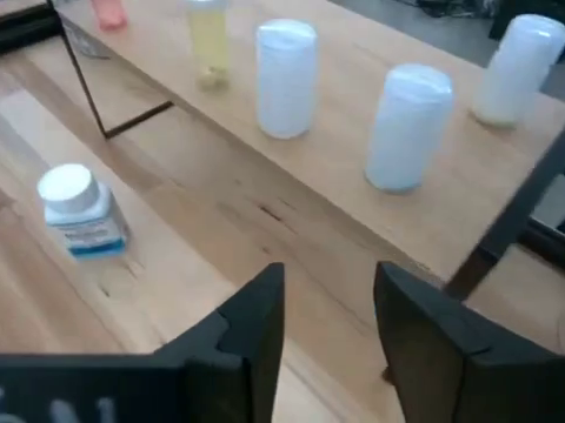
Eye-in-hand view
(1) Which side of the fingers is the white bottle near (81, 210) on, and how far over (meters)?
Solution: 0.178 meters left.
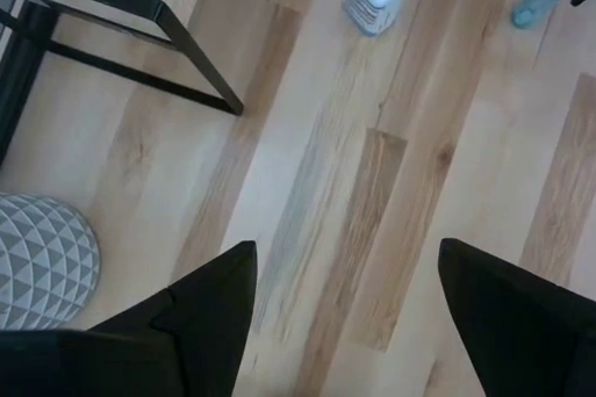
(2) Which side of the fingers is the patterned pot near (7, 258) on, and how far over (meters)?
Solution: 0.210 meters left.
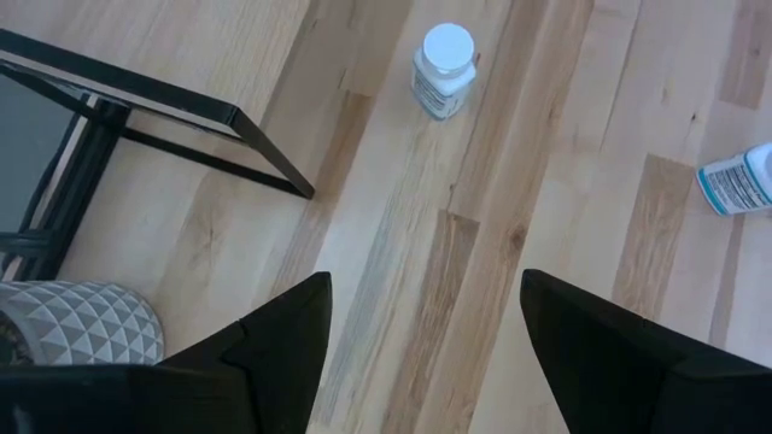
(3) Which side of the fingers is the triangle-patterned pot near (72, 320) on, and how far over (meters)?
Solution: 0.223 meters left.
